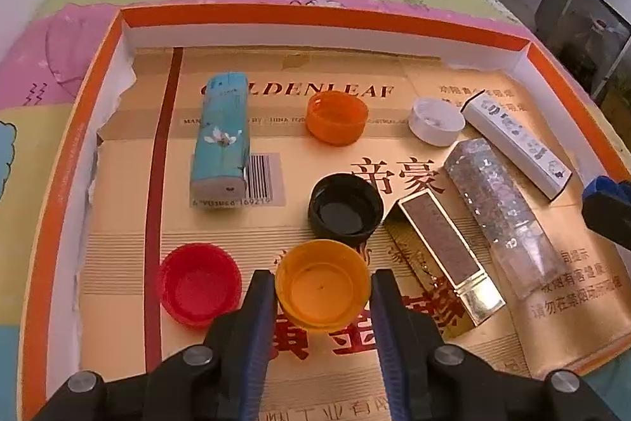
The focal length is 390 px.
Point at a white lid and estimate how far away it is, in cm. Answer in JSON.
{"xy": [437, 122], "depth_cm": 20.1}
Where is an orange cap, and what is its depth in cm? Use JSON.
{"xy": [324, 282], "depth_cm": 12.7}
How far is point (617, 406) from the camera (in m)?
0.13
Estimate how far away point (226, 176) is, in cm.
14.7
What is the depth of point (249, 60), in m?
0.23
